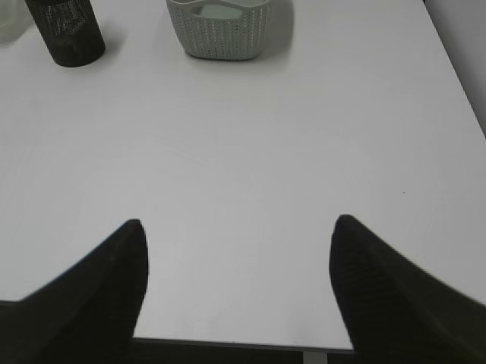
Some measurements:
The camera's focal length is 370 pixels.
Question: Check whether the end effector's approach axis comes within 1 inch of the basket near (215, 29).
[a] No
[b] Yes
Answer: a

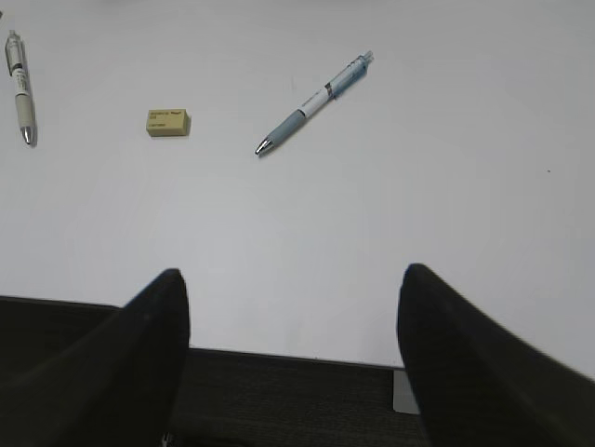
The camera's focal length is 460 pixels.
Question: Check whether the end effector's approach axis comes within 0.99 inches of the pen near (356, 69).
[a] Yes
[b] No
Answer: b

